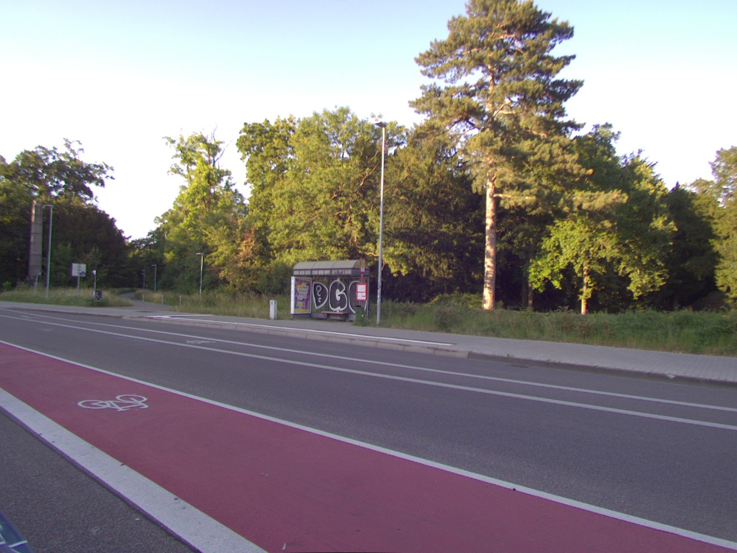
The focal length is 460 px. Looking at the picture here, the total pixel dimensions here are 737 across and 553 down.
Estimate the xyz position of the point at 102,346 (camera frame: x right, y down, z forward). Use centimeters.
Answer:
(-708, 180, 1186)

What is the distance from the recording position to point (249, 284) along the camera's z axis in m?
36.9

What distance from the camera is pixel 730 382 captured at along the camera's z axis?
8993 millimetres

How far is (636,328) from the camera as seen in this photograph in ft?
49.2

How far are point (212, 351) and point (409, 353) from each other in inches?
205

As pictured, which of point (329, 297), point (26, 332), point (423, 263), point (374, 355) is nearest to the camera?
point (374, 355)

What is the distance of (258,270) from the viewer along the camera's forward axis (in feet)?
125

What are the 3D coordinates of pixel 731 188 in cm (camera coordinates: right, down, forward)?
(3092, -729, 4090)

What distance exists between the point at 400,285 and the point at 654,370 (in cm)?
3639

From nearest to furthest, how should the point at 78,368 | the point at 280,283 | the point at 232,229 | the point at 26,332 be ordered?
the point at 78,368, the point at 26,332, the point at 280,283, the point at 232,229

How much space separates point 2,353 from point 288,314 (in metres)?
15.8

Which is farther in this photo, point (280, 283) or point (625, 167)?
point (625, 167)

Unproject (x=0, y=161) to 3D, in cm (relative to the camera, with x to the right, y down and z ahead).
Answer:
(-4600, -1398, 5518)

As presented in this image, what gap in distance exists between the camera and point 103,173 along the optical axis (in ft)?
218

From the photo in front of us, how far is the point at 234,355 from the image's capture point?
1097 centimetres

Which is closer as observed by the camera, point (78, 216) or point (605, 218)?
point (605, 218)

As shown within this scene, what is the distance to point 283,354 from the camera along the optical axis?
1158 centimetres

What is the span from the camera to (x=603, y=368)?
10.3m

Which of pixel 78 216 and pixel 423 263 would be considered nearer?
pixel 423 263

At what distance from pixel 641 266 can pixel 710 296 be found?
89.4 ft

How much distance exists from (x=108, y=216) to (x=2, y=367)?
61.0 meters

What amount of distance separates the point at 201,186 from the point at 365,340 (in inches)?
1710

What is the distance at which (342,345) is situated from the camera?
46.4ft
